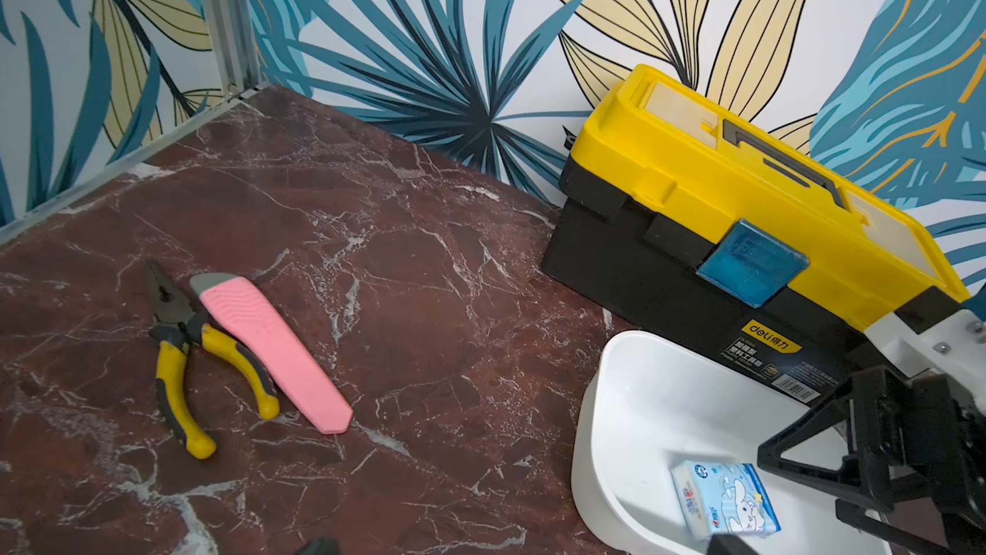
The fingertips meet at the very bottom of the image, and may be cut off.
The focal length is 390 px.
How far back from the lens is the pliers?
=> 0.268 meters.
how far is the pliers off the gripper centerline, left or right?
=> 0.235 meters left.
